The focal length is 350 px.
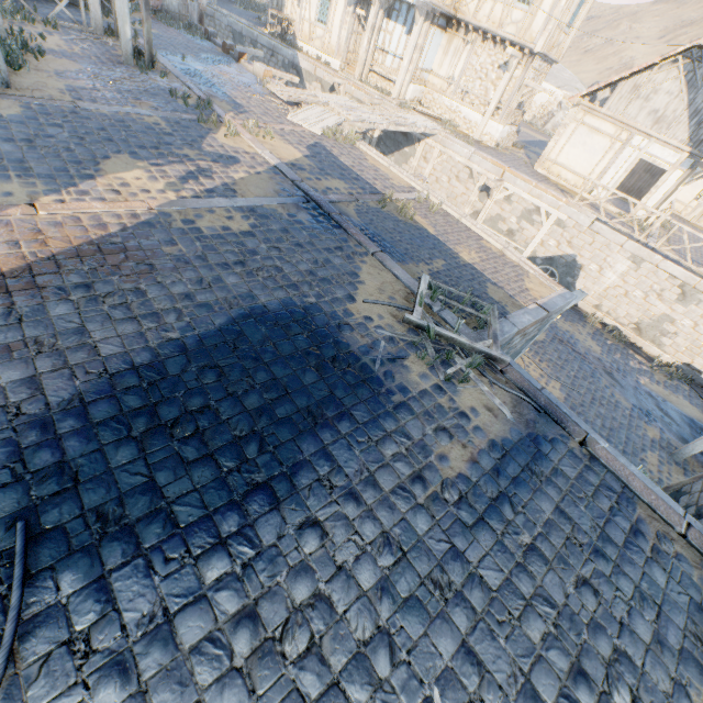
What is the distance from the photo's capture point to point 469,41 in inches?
693

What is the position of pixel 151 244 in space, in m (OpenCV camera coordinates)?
(-2.90, -1.55, 5.08)

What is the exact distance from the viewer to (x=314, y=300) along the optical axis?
534 cm

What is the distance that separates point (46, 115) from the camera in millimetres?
6699

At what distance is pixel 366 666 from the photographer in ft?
8.52

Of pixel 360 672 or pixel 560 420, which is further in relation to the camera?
pixel 560 420

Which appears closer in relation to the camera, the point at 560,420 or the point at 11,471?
the point at 11,471

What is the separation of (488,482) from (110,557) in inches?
143

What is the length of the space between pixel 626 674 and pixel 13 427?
570 cm

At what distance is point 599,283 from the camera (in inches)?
602

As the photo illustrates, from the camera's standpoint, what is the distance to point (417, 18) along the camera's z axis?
53.2 feet

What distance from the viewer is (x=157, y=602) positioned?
8.16ft

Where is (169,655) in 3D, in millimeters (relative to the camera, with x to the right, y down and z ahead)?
(-1205, 2013, 2330)

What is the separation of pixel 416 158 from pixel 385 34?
7.07 meters

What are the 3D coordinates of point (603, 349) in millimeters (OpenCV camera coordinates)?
(10102, -66, 14086)

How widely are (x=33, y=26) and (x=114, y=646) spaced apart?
15301 mm

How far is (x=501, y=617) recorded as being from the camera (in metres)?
3.10

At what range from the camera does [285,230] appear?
21.3 ft

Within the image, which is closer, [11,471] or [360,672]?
[360,672]

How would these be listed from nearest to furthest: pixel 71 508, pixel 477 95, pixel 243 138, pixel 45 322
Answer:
1. pixel 71 508
2. pixel 45 322
3. pixel 243 138
4. pixel 477 95

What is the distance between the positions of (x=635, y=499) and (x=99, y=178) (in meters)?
9.27

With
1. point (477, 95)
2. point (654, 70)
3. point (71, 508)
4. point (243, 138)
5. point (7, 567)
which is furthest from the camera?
point (477, 95)

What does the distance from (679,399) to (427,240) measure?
12516 mm
